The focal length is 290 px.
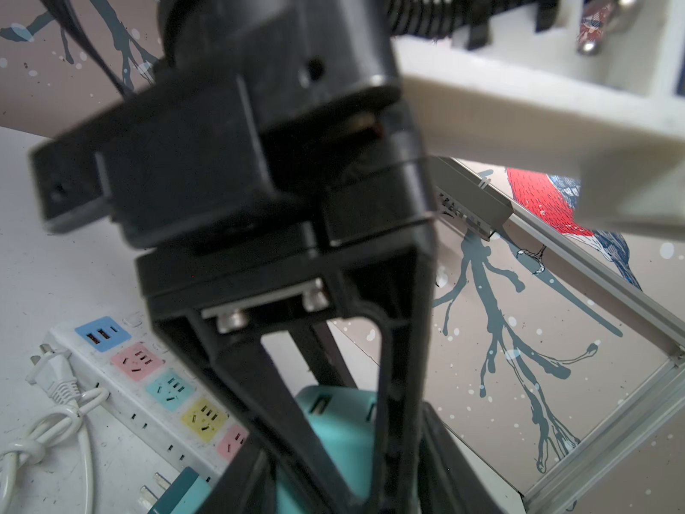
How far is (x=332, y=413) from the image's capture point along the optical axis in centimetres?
8.7

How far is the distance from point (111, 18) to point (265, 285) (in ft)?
2.75

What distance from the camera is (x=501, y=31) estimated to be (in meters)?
0.07

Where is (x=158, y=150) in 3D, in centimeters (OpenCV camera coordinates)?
(-2.7, -1.5, 4.3)

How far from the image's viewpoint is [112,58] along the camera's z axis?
2.059 ft

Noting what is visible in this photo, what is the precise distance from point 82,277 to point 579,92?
0.48 m

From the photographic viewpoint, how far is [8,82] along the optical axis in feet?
1.73

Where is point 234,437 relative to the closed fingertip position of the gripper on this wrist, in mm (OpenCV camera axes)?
(-106, 115, 190)

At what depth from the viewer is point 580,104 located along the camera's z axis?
5.4cm

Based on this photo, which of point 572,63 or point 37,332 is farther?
point 37,332

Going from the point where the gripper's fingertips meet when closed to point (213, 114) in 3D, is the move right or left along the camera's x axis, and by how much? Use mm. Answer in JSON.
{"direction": "left", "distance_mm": 19}

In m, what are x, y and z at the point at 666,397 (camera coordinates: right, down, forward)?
(0.570, 0.231, 0.498)

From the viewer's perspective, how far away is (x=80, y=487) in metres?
0.22

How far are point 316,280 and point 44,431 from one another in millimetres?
302

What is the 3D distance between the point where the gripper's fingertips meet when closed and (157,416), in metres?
0.24

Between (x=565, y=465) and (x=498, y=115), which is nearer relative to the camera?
(x=498, y=115)

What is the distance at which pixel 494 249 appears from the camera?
60.6cm

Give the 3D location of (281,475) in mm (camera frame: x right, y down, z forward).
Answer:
(-16, 55, 79)

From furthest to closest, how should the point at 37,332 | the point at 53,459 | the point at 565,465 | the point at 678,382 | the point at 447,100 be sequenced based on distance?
the point at 565,465, the point at 678,382, the point at 37,332, the point at 53,459, the point at 447,100

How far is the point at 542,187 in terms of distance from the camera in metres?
0.57

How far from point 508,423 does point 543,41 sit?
2.412ft

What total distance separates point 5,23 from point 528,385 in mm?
1141

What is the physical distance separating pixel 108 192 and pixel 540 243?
0.69 metres

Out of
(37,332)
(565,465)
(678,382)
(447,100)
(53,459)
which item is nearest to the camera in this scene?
(447,100)

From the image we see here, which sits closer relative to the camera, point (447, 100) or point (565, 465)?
point (447, 100)

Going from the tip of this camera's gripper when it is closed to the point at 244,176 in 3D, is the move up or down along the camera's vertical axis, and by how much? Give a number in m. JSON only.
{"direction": "up", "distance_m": 0.059}

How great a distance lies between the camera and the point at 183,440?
10.06 inches
